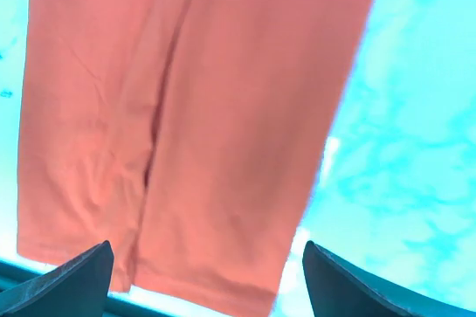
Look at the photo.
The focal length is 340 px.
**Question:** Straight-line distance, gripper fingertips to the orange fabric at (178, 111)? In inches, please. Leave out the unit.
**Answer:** 4.5

